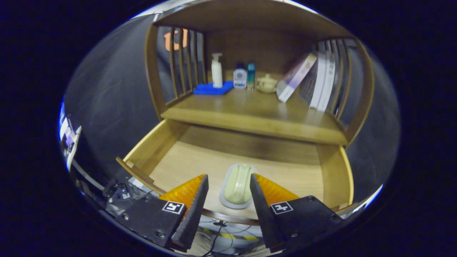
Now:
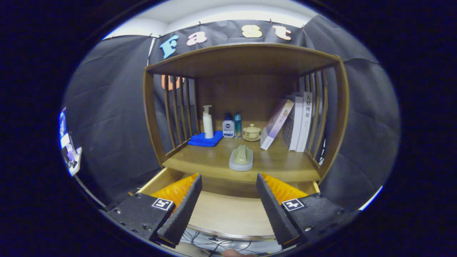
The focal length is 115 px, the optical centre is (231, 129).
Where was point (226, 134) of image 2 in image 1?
[237, 84]
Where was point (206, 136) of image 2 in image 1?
[214, 85]
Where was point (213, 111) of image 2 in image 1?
[223, 61]
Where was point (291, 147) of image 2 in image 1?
[312, 104]
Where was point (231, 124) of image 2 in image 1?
[244, 73]
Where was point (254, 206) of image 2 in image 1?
[269, 169]
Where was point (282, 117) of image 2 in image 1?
[304, 69]
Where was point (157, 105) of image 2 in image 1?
[161, 66]
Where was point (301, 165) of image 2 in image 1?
[323, 125]
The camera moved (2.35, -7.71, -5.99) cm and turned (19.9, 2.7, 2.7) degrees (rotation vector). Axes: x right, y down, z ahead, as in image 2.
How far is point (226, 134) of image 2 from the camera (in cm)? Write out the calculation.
In image 1: (237, 84)
Lens distortion: too large to triangulate
Depth ≈ 59.2 cm
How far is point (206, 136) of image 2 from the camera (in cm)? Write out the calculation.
In image 1: (214, 85)
Lens distortion: too large to triangulate
Depth ≈ 55.8 cm
